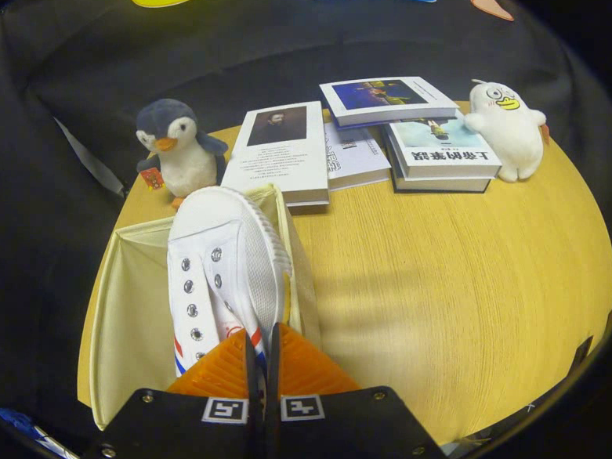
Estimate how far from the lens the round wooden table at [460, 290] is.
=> 28.8 centimetres
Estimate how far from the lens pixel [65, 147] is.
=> 54.7 centimetres
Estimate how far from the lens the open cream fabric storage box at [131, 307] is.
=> 22.0 centimetres
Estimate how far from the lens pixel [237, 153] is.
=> 42.1 centimetres
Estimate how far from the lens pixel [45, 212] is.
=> 48.4 centimetres
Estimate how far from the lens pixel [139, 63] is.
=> 44.2 centimetres
